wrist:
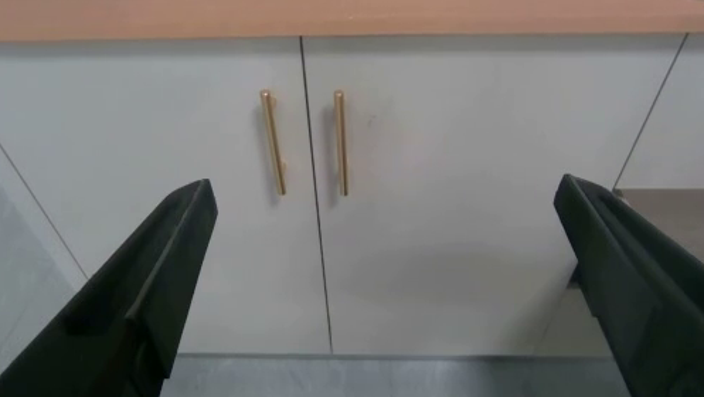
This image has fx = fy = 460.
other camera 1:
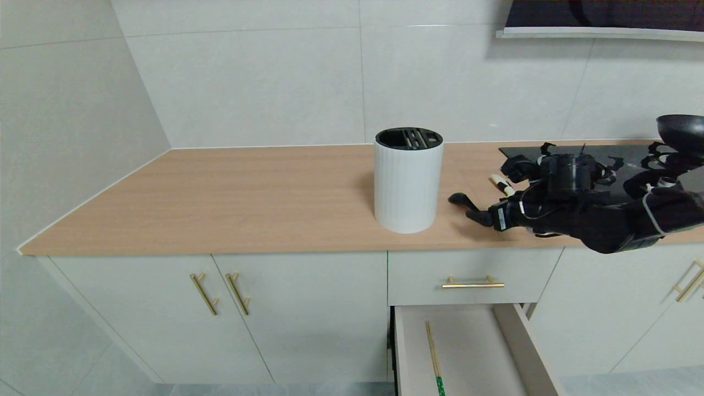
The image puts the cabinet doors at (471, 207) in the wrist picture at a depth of 654 millimeters.
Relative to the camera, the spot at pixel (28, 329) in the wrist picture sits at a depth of 700 millimeters.
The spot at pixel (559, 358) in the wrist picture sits 1018 millimeters from the camera.
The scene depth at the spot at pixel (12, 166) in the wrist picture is 625 millimeters.
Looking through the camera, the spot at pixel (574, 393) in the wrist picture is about 963 millimeters away.
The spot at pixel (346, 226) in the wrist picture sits 681 millimeters from the camera.
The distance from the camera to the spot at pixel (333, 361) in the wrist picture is 1020 millimeters.
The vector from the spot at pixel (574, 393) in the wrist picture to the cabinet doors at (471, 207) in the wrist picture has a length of 592 millimeters.
